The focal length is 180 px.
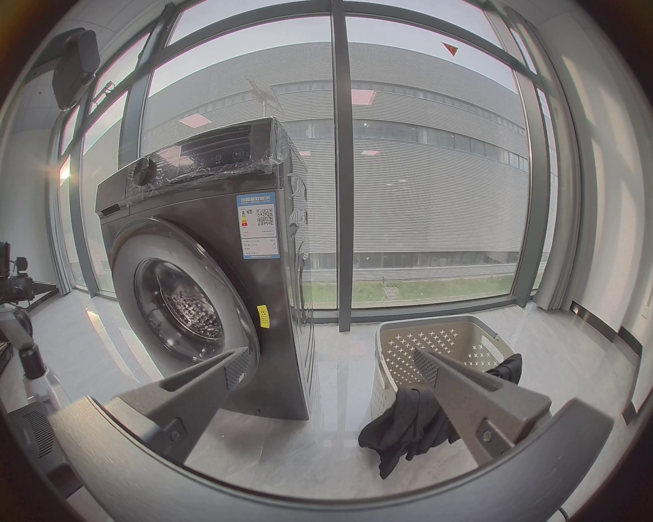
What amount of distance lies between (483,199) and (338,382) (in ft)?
4.368

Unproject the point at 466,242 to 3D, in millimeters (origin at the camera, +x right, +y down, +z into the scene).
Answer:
(902, -119, 956)

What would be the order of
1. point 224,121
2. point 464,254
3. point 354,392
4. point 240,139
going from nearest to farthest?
1. point 240,139
2. point 354,392
3. point 224,121
4. point 464,254

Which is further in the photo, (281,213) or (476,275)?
(476,275)

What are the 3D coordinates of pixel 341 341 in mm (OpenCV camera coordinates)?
(79, 427, 896)

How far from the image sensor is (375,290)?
105.9 cm

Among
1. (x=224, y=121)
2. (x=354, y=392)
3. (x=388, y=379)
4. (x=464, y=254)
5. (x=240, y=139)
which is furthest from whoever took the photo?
(x=464, y=254)

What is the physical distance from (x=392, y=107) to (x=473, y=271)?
1.154 meters

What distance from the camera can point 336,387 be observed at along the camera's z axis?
2.054ft

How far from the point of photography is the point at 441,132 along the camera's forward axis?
0.749m

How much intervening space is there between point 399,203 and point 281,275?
83.1 centimetres

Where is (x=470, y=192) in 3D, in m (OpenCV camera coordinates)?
(0.879, -0.423, 0.856)

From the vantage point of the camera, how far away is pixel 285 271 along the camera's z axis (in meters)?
0.306

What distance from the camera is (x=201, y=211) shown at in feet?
0.872

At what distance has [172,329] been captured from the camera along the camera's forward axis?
0.411 meters

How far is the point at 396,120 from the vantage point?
0.744 meters

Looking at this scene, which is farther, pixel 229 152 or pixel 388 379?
pixel 388 379

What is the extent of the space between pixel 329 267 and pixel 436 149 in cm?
91.7

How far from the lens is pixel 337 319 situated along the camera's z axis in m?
1.031

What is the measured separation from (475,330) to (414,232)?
629 mm

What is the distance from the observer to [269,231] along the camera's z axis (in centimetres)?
27.9

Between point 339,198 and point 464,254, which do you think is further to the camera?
point 464,254

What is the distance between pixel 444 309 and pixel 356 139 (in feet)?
3.818
